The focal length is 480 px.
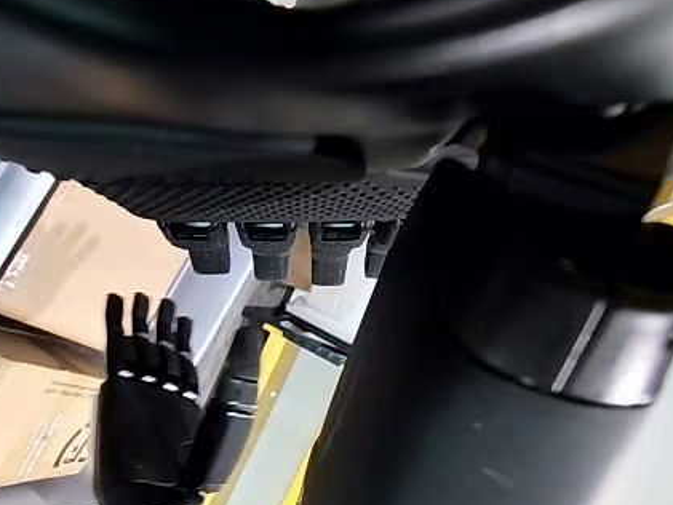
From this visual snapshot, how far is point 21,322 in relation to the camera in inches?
18.27

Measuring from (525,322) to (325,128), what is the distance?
28mm

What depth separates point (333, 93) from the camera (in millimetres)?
49

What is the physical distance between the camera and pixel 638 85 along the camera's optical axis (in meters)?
0.05

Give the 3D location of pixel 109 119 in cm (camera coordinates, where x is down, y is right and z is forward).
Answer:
(-1.4, -2.4, 5.2)

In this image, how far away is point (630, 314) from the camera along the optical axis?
0.05m

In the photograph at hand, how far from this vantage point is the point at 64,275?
0.50 meters

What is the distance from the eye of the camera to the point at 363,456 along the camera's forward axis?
6.1cm

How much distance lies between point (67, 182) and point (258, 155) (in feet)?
1.61

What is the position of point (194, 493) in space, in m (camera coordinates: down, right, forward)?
(0.178, -0.106, 0.334)

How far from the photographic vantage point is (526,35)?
44 mm

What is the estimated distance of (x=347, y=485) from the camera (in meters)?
0.06

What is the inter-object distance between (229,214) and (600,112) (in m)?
0.07

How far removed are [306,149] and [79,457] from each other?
2.128 feet

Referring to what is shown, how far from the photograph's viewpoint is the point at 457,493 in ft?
0.19

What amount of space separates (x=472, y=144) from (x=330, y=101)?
17 mm

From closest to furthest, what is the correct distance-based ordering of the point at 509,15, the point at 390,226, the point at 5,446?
the point at 509,15 < the point at 390,226 < the point at 5,446

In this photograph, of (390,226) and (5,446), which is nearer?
(390,226)

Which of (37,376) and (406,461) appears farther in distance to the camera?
(37,376)

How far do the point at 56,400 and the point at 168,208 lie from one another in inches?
19.22

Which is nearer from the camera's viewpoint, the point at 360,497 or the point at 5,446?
the point at 360,497

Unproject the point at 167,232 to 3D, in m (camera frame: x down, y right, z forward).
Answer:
(-0.005, -0.047, 0.134)

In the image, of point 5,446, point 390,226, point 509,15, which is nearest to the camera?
point 509,15
